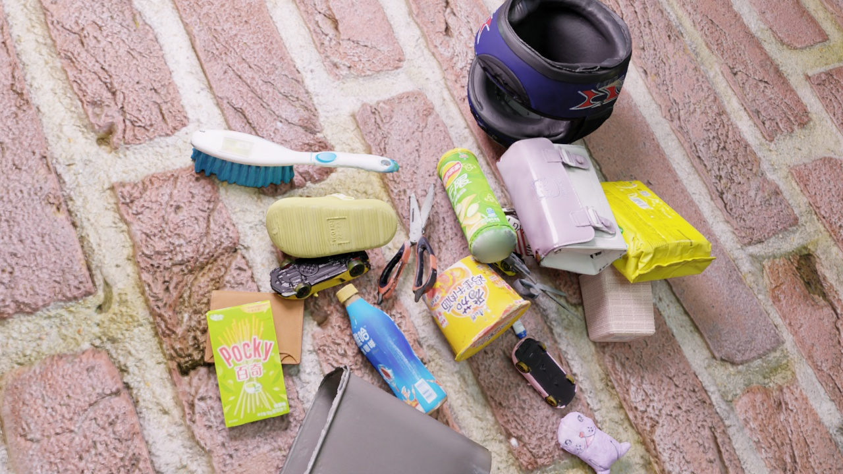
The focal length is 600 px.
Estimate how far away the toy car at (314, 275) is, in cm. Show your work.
Edges: (270, 280), (369, 269)
Actual size: about 14.8 cm
Size in pixels = sqrt((369 - 270)^2 + (280 - 269)^2) = 100 px
Distance from the camera = focal length * actual size / size in pixels = 600 * 14.8 / 100 = 88.8 cm
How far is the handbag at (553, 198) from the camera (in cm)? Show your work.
Edges: (532, 138), (590, 274)
Actual size: about 22.8 cm
Size in pixels = sqrt((590 - 532)^2 + (274 - 138)^2) = 148 px
Distance from the camera = focal length * actual size / size in pixels = 600 * 22.8 / 148 = 92.4 cm
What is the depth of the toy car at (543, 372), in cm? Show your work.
Edges: (517, 343), (570, 402)
Actual size: about 12.3 cm
Size in pixels = sqrt((570 - 517)^2 + (402 - 343)^2) = 79 px
Distance from the camera = focal length * actual size / size in pixels = 600 * 12.3 / 79 = 93.4 cm
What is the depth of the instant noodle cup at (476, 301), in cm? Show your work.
Edges: (455, 357), (530, 302)
Actual size: about 13.9 cm
Size in pixels = sqrt((530 - 455)^2 + (357 - 302)^2) = 93 px
Distance from the camera = focal length * actual size / size in pixels = 600 * 13.9 / 93 = 89.7 cm
